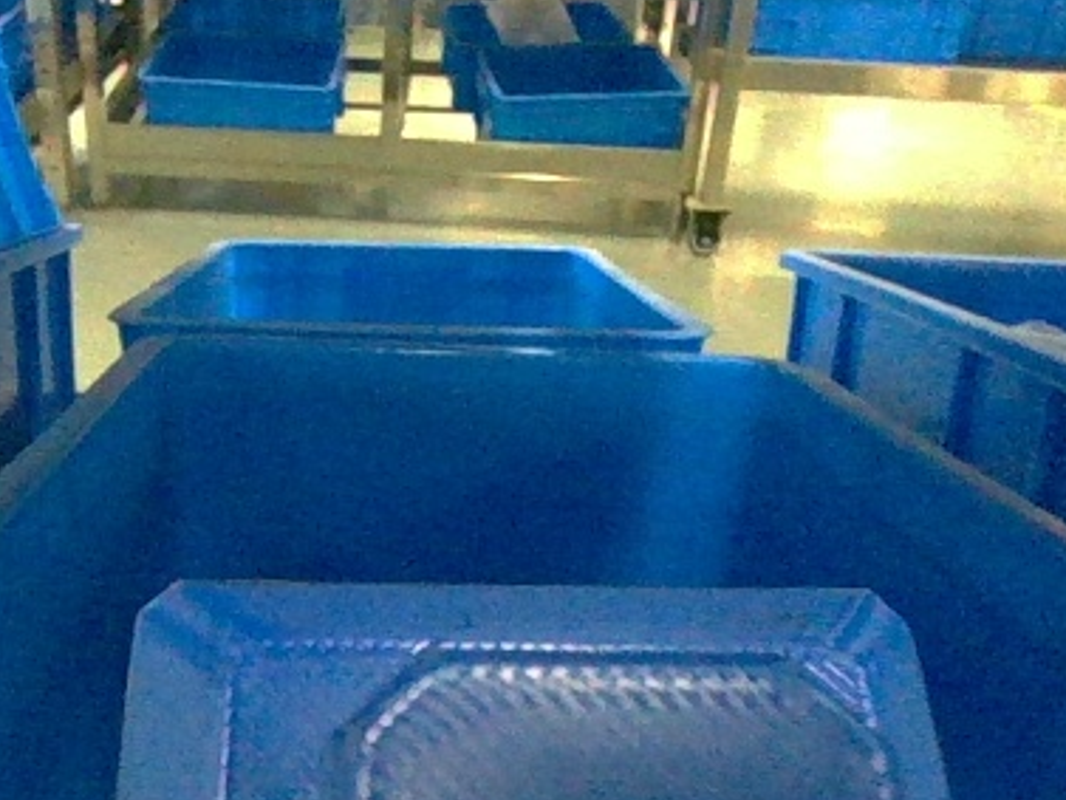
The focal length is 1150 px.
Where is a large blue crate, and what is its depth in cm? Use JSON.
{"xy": [326, 289], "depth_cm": 98.4}
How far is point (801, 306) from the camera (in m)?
0.936
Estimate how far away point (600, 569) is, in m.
0.594
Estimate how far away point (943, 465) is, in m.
0.397
